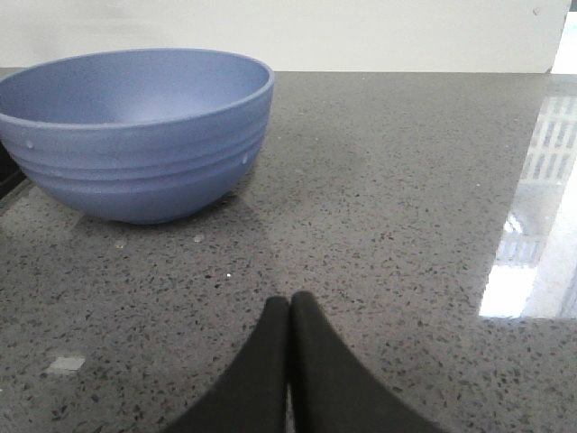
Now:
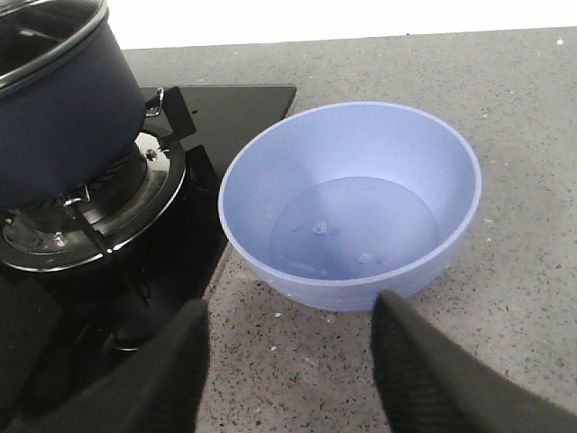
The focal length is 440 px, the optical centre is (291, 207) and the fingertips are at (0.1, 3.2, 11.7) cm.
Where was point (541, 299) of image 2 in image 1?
[341, 215]
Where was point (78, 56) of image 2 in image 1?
out of view
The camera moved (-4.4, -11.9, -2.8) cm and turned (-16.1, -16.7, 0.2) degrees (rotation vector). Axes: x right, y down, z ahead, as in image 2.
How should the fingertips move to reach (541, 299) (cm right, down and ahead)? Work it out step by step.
Same point in image 1: (341, 215)
Lens distortion: small
With the camera's turn undone = (341, 215) rotated by (16.1, 16.7, -0.2) degrees = (485, 83)
Shift in y = 83 − 299 = -216 px
Pixels from centre = 83 − 207 = -124 px
Depth = (focal length × move down − pixels from centre × move ahead) ÷ shift = (440 × (-11.9) − (-124) × (-2.8)) ÷ (-216) = (-5236 − 347.2) ÷ (-216) = -5583.2 ÷ (-216) = 25.8 cm
Right of the camera ≈ 14.4 cm
Down from the camera ≈ 5.3 cm
From the fingertips = (right, down, depth) − fingertips = (14.4, 5.3, 25.8) − (0.1, 3.2, 11.7) = (14.3, 2.1, 14.1) cm
Between the fingers? no
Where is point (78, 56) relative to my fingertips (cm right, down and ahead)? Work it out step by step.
Same point in image 1: out of view, so can't triangulate
Depth by eye ≈ 27.6 cm
Right of the camera ≈ -13.2 cm
Down from the camera ≈ -9.3 cm
From the fingertips = (right, down, depth) − fingertips = (-13.2, -9.3, 27.6) − (0.1, 3.2, 11.7) = (-13.3, -12.5, 15.9) cm
Between the fingers? no
